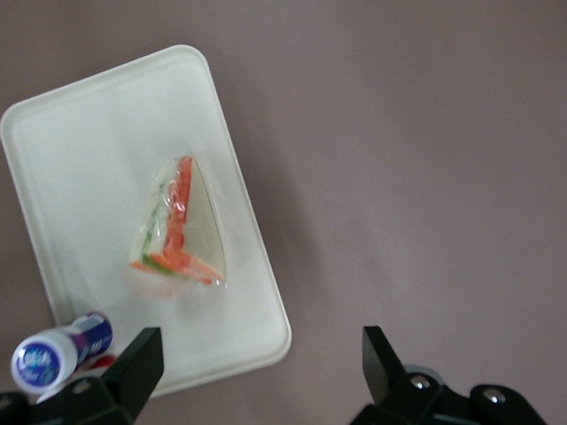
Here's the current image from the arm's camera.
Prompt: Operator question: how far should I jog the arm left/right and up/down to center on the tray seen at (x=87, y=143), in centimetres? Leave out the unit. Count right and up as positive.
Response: (-23.3, 10.3)

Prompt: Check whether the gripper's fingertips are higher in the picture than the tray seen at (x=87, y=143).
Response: no

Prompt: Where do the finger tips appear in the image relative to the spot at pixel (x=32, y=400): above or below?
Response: above

